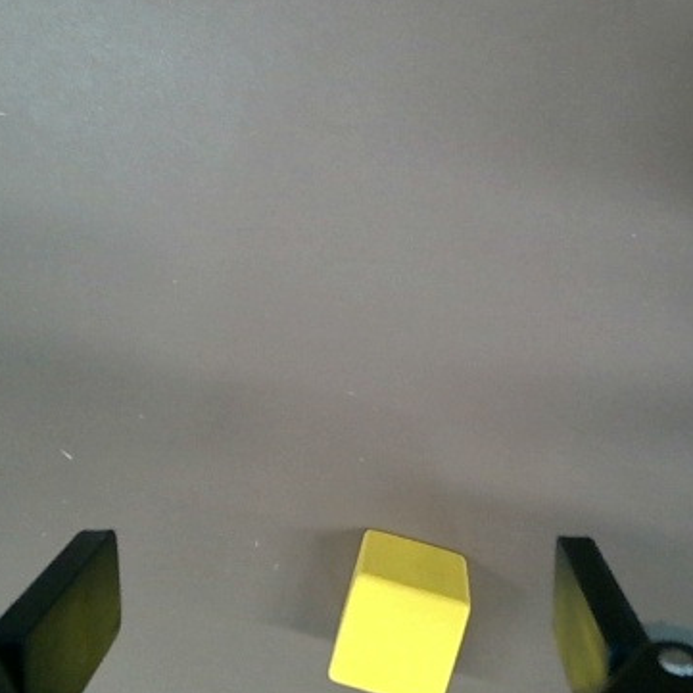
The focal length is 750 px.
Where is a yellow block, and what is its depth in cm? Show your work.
Pixel: (407, 605)
Opposite edges: (345, 603), (462, 635)
Size in pixels = sqrt((462 - 345)^2 + (635 - 603)^2) = 121 px
Real size ≈ 5.0 cm
Depth = focal length * real size / size in pixels = 750 * 5.0 / 121 = 31.0 cm
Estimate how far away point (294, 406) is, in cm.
35.0
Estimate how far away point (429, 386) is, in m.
0.345
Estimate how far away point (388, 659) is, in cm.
30.7
